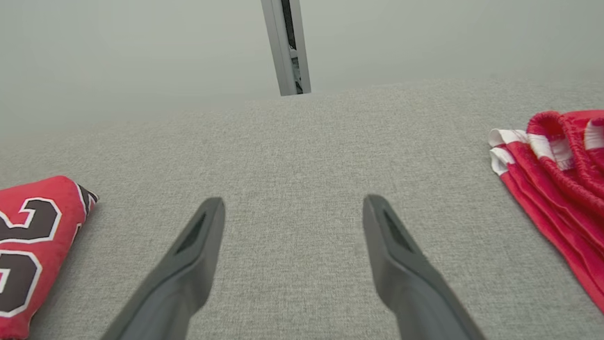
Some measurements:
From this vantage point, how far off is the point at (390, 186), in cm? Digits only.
24.5

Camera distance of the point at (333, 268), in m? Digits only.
0.195

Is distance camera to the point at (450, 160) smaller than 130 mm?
no

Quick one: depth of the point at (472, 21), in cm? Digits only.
62.8

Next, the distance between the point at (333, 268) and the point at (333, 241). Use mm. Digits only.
20

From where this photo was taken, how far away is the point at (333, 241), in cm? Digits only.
21.1

